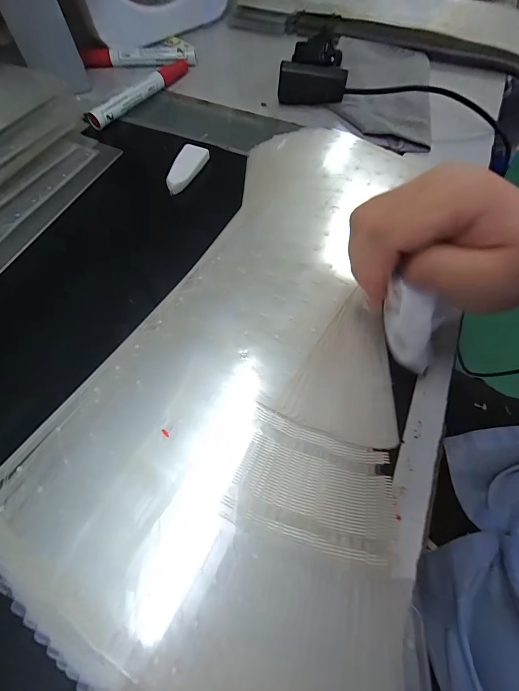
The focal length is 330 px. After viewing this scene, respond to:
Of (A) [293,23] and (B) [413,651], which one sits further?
(A) [293,23]

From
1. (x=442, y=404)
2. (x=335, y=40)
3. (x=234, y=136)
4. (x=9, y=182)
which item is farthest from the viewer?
(x=335, y=40)

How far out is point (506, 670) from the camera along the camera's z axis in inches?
10.01

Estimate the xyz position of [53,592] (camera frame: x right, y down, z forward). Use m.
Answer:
(-0.101, 0.122, 0.162)

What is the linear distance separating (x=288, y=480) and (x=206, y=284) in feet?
0.48

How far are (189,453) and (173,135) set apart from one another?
12.38 inches

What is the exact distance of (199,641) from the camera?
0.15 metres

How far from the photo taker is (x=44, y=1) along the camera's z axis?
0.31 meters

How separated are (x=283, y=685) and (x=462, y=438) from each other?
13.77 inches

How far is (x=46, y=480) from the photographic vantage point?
0.617 feet

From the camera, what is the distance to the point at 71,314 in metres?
0.38

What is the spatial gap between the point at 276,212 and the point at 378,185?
10.1 centimetres

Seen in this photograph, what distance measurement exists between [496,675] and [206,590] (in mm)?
270

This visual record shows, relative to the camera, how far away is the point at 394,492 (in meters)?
0.19

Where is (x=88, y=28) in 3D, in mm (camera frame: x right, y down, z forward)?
(-194, -361, 374)

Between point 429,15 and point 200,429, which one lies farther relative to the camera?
point 429,15

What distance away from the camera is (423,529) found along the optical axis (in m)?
0.18

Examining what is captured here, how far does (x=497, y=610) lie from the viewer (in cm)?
26.9

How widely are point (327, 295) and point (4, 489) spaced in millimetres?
232

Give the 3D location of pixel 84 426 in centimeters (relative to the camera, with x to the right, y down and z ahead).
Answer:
(-10.7, 4.9, 20.2)

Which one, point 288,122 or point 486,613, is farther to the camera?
point 288,122

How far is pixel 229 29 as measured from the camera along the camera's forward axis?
42.9cm

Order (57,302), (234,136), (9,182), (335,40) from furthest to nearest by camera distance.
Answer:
(335,40) → (57,302) → (234,136) → (9,182)
